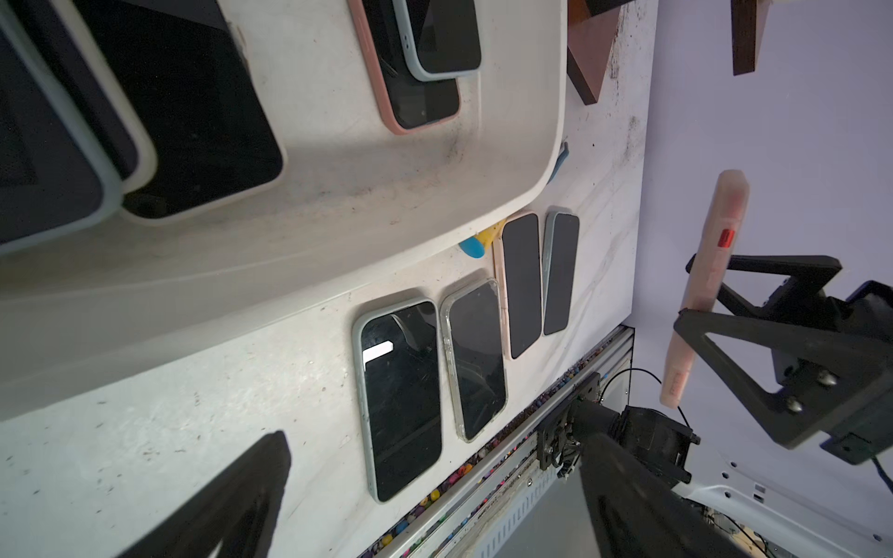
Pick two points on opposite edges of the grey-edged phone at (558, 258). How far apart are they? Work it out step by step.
Real size: about 15.0 cm
Edges: (550, 333), (564, 212)
Size in the image = sqrt((564 - 550)^2 + (333 - 212)^2) = 122 px
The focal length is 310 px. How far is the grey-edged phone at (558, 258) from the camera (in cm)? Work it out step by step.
Depth = focal length * real size / size in the image = 310 * 15.0 / 122 = 38.1 cm
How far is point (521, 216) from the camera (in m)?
0.337
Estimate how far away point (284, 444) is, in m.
0.094
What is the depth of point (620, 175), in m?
0.548
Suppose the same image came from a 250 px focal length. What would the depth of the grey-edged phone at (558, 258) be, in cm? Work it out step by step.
Depth = focal length * real size / size in the image = 250 * 15.0 / 122 = 30.7 cm
